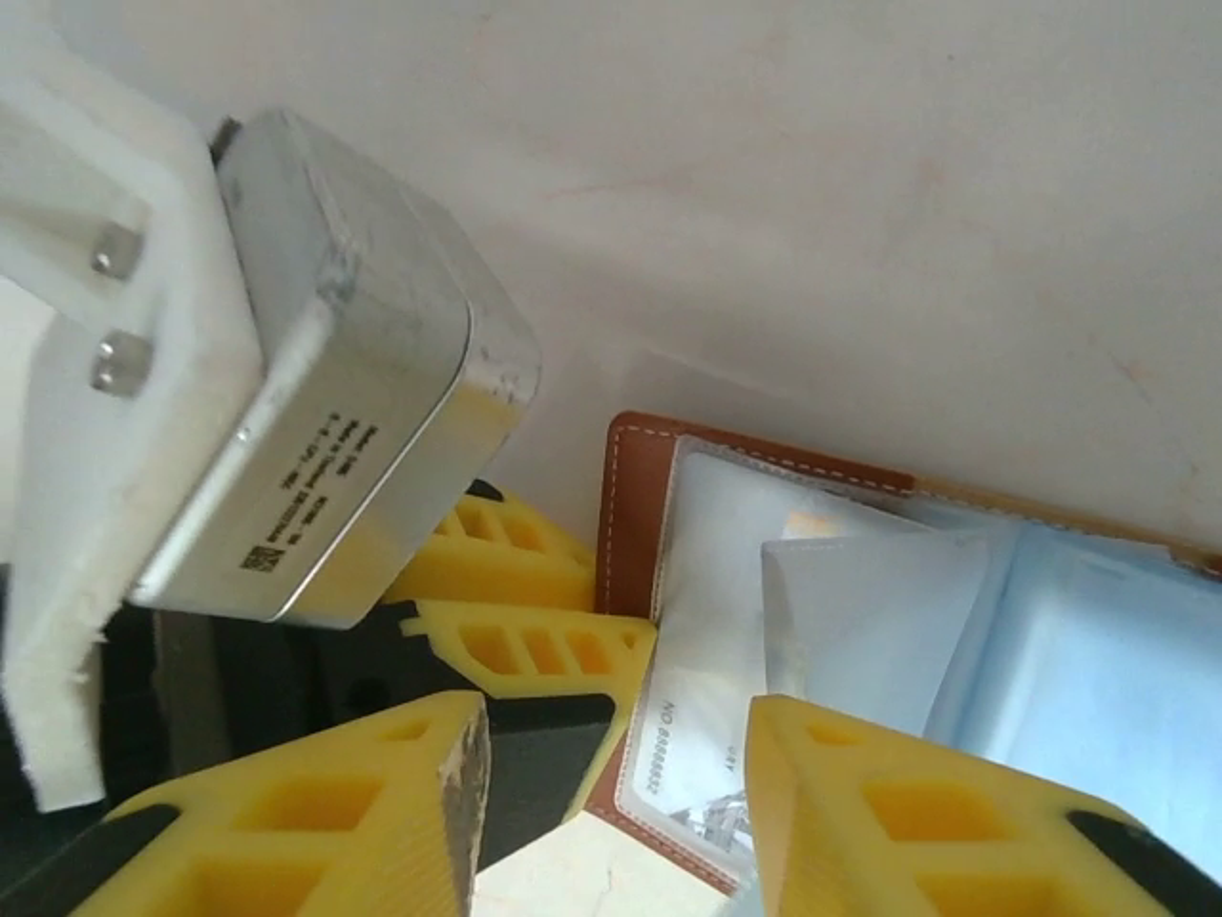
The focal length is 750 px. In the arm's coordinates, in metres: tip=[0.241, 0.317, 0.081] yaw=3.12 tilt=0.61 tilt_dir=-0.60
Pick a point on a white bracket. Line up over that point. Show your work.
White bracket: pixel (77, 478)
Spot straight below the gripper: (763, 603)
Offset right in the picture ≈ -0.034 m
Offset up in the picture ≈ 0.035 m
Picture right, in the arm's axes = (cos(yaw), sin(yaw)) = (cos(3.12), sin(3.12)) = (-1.000, 0.022)
Picture up, in the arm's axes = (-sin(yaw), cos(yaw)) = (-0.022, -1.000)
Move = offset right · picture right + offset up · picture up = -0.034 · (-1.000, 0.022) + 0.035 · (-0.022, -1.000) = (0.033, -0.036) m
New position = tip + move = (0.241, 0.317) + (0.033, -0.036) = (0.274, 0.281) m
Length of the move = √(0.033² + (-0.036)²) = 0.049 m
Already lined up (within 0.02 m)? 0.049 ≥ 0.02, so no
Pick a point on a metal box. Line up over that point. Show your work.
Metal box: pixel (325, 384)
Spot straight below the gripper: (763, 603)
Offset right in the picture ≈ -0.010 m
Offset up in the picture ≈ 0.044 m
Picture right, in the arm's axes = (cos(yaw), sin(yaw)) = (cos(3.12), sin(3.12)) = (-1.000, 0.022)
Picture up, in the arm's axes = (-sin(yaw), cos(yaw)) = (-0.022, -1.000)
Move = offset right · picture right + offset up · picture up = -0.010 · (-1.000, 0.022) + 0.044 · (-0.022, -1.000) = (0.009, -0.044) m
New position = tip + move = (0.241, 0.317) + (0.009, -0.044) = (0.250, 0.273) m
Length of the move = √(0.009² + (-0.044)²) = 0.045 m
Already lined up (within 0.02 m)? 0.045 ≥ 0.02, so no
